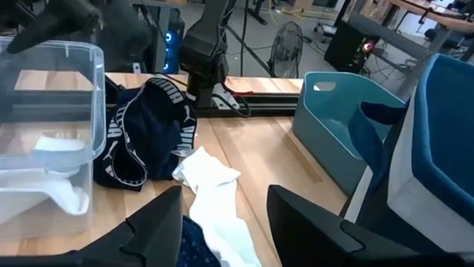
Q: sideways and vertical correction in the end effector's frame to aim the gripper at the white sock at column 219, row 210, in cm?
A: The gripper should go 1.1 cm to the right and 17.0 cm down.
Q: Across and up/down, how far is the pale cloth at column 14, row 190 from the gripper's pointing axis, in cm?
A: The in-plane displacement from the gripper axis to the pale cloth at column 14, row 190 amounts to 19.8 cm to the left and 7.5 cm down.
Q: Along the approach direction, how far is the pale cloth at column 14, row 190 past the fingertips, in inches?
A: Looks like 5.7 in.
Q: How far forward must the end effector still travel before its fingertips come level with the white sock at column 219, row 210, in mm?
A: 263 mm forward.
